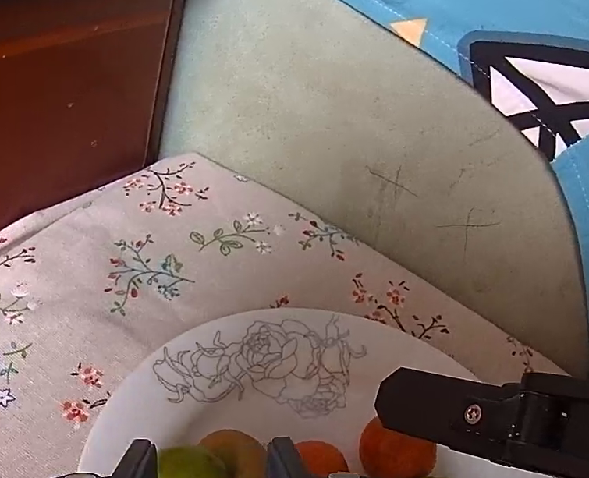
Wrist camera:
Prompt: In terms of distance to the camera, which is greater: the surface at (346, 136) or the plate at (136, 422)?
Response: the surface at (346, 136)

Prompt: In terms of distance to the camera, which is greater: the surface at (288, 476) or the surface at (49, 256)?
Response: the surface at (49, 256)

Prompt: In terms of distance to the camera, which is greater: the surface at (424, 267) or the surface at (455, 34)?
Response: the surface at (424, 267)

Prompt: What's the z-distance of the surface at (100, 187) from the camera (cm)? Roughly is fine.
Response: 34 cm

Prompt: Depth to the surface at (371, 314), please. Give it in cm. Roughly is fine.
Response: 30 cm

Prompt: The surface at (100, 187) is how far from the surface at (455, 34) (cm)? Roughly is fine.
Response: 22 cm

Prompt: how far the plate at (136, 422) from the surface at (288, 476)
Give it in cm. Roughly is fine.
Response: 11 cm

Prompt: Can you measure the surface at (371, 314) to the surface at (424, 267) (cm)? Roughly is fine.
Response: 5 cm

